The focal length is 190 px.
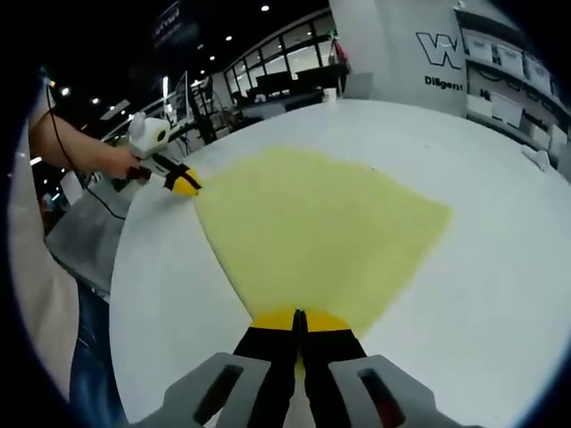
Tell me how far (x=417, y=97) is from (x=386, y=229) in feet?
8.479

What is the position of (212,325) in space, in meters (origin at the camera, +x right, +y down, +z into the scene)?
(-0.068, 0.083, 0.127)

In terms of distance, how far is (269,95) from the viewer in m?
2.330

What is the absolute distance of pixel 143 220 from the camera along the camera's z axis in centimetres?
30.8

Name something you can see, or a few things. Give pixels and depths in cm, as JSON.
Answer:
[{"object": "garment", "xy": [322, 223], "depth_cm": 18.5}]

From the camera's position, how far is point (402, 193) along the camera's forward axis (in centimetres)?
19.6

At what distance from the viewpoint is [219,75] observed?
4.265 meters

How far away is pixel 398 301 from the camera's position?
113mm

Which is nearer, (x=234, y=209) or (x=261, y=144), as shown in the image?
(x=234, y=209)

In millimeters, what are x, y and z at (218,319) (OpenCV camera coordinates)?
(-63, 79, 130)

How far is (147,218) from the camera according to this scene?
12.29 inches

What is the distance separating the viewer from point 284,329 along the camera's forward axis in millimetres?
79

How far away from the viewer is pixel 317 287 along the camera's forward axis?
0.136 metres

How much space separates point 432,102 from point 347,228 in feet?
8.412

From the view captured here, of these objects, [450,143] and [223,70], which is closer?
[450,143]

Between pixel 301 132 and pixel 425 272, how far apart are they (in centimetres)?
45.1

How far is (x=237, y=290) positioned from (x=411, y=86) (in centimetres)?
271.1

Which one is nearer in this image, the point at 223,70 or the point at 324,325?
the point at 324,325
